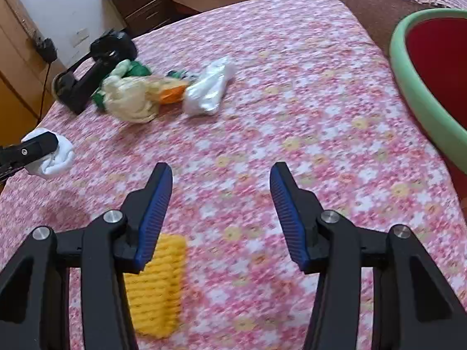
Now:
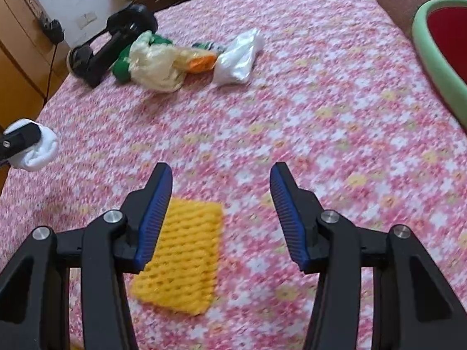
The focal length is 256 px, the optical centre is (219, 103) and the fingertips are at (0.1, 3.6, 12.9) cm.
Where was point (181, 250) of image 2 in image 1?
[146, 279]
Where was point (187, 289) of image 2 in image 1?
[151, 315]
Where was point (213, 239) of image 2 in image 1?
[175, 270]
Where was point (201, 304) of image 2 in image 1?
[164, 329]
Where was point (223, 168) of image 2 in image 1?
[189, 201]
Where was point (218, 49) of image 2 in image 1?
[191, 78]
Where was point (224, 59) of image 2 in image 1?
[193, 91]
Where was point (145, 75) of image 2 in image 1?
[117, 108]
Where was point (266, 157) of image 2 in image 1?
[229, 191]
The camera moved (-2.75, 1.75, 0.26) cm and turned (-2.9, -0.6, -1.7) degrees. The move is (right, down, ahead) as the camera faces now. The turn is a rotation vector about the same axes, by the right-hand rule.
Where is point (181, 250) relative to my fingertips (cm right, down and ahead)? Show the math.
Match in image 1: (146, 279)
Lens distortion: too large to triangulate
Depth by eye ≈ 14.5 cm
Right of the camera ≈ -2.5 cm
Down from the camera ≈ 9.5 cm
From the fingertips = (right, down, depth) - fingertips = (-2.5, 9.5, 14.5) - (0.1, 3.6, 12.9) = (-2.6, 5.9, 1.6) cm
Between the fingers? no
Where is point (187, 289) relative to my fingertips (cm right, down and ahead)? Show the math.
Match in image 1: (151, 315)
Lens distortion: too large to triangulate
Depth by eye ≈ 12.3 cm
Right of the camera ≈ -1.9 cm
Down from the camera ≈ 11.2 cm
From the fingertips = (right, down, depth) - fingertips = (-1.9, 11.2, 12.3) - (0.1, 3.6, 12.9) = (-2.0, 7.6, -0.6) cm
Between the fingers? no
